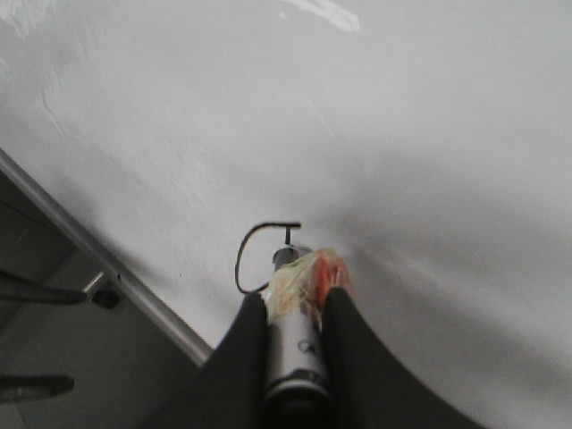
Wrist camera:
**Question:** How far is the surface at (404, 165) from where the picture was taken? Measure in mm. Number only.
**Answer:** 157

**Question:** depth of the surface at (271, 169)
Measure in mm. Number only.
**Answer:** 193

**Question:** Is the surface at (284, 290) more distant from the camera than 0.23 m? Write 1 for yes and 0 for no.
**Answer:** 0

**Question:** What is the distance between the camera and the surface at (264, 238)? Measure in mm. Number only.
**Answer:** 208

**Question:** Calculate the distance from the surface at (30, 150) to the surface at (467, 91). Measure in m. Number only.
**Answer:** 0.31

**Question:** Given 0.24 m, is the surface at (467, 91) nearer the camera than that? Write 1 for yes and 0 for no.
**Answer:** 1

